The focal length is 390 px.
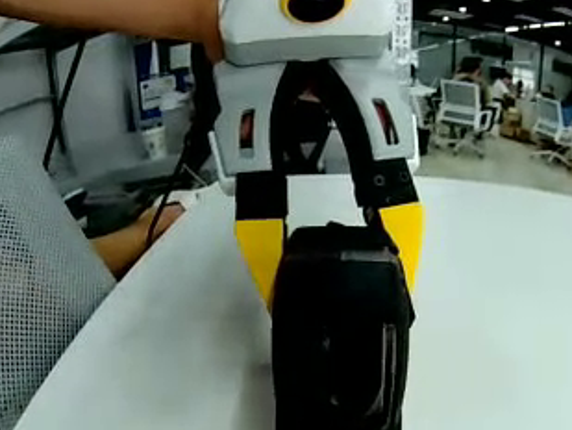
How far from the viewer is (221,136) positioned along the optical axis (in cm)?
18.2

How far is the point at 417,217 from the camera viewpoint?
0.542 ft

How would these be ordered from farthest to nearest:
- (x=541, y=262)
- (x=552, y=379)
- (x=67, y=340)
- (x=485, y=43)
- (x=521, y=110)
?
(x=485, y=43)
(x=521, y=110)
(x=541, y=262)
(x=67, y=340)
(x=552, y=379)

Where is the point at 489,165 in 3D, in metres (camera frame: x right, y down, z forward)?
(1.978, -0.594, 3.546)

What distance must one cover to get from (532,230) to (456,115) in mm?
4202

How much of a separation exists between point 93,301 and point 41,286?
5.0 centimetres

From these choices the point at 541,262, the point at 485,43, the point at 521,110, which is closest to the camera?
the point at 541,262

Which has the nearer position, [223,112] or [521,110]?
[223,112]

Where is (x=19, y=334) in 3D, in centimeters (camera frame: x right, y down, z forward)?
(-18.1, 6.4, 21.0)

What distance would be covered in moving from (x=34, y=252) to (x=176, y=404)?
0.165 metres

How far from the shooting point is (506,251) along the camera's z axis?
12.21 inches

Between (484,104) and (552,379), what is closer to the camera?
(552,379)

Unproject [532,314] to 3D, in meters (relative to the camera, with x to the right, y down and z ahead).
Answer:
(0.166, 0.058, 0.221)

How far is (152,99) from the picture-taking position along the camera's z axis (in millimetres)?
2285

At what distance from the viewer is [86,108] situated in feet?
6.809

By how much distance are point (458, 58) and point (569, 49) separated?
5.589 ft

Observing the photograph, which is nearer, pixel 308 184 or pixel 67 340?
pixel 67 340

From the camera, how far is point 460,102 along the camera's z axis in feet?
13.230

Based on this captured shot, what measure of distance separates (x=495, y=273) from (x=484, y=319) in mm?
70

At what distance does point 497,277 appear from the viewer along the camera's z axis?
26.9 centimetres

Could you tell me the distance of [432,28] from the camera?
4849 millimetres

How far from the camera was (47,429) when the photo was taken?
0.523 feet

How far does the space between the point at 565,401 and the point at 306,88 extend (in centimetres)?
21.7
